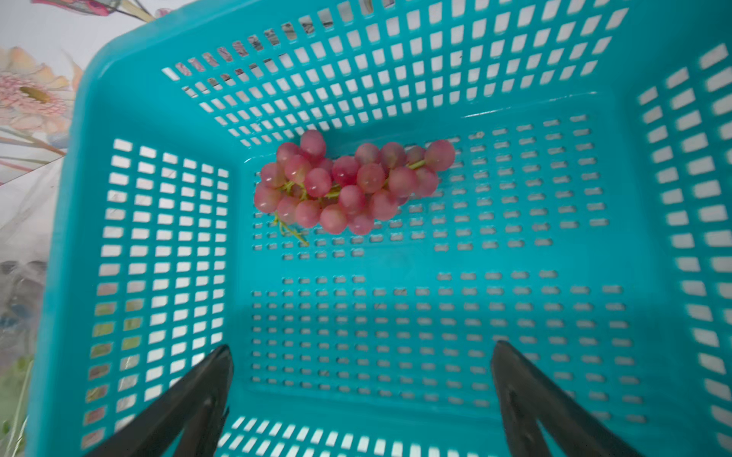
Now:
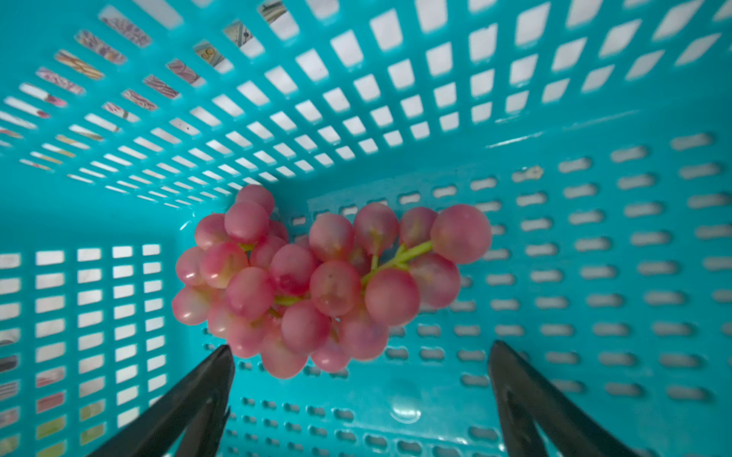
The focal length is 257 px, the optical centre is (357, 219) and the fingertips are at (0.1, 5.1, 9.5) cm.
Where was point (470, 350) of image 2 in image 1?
[440, 231]
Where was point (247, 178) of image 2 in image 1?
[310, 124]
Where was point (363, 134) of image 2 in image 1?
[391, 101]
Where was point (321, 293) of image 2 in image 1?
[364, 178]
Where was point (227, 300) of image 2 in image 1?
[300, 189]
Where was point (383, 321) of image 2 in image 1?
[398, 191]
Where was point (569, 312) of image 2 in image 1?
[492, 206]
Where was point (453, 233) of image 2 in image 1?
[436, 153]
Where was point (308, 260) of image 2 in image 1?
[355, 163]
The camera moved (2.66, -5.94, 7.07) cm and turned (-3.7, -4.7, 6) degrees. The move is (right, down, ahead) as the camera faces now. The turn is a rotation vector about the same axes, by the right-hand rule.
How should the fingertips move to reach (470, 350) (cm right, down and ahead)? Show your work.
Match in image 1: (440, 231)
Lens distortion: small
Corrected for the turn = (440, 231) rotated by (3.7, 4.7, -6) degrees = (464, 204)
Shift in y = 204 - 350 = -146 px
Pixels from centre = 204 - 219 = -15 px
Depth = (focal length * move down - pixels from centre * move ahead) / shift = (257 * (-5.94) - (-15) * 7.07) / (-146) = (-1526.58 - (-106.05)) / (-146) = -1420.53 / (-146) = 9.7 cm
Right of the camera ≈ 4.3 cm
Down from the camera ≈ 4.6 cm
From the fingertips = (right, down, depth) - fingertips = (4.3, 4.6, 9.7) - (0.1, 5.1, 9.5) = (4.2, -0.5, 0.2) cm
Would closing now pinch that exact spot? maybe
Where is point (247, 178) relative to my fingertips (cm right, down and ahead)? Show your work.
Match in image 1: (310, 124)
Lens distortion: small
Corrected for the turn = (310, 124) rotated by (3.7, 4.7, -6) degrees = (320, 111)
Shift in x = 320 - 247 = 73 px
Pixels from centre = 320 - 357 = -37 px
Depth = (focal length * move right - pixels from centre * move ahead) / shift = (257 * 2.66 - (-37) * 7.07) / 73 = (683.62 - (-261.59)) / 73 = 945.21 / 73 = 12.9 cm
Right of the camera ≈ -5.6 cm
Down from the camera ≈ -1.9 cm
From the fingertips = (right, down, depth) - fingertips = (-5.6, -1.9, 12.9) - (0.1, 5.1, 9.5) = (-5.7, -7.0, 3.4) cm
Would closing now pinch that exact spot? no
